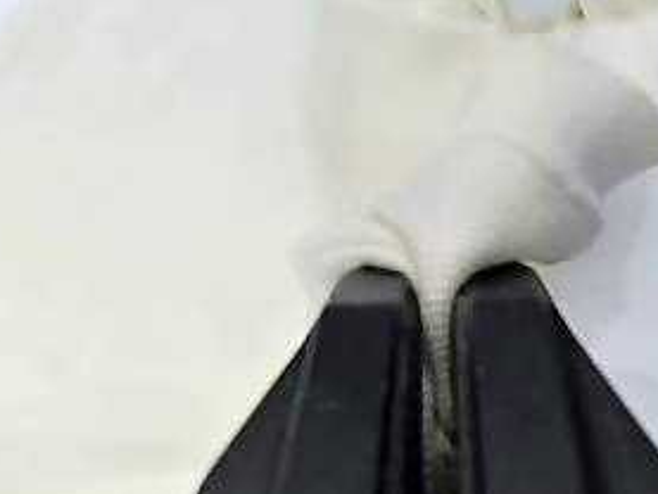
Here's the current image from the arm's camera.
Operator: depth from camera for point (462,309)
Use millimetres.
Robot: 73 millimetres.
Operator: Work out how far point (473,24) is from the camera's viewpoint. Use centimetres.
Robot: 34.6 centimetres.
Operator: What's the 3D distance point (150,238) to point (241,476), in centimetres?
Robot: 24.1 centimetres.
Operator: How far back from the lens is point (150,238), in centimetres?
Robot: 29.8 centimetres.
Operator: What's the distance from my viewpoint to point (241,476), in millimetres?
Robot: 65 millimetres.
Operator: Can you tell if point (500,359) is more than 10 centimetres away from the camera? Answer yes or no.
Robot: No.
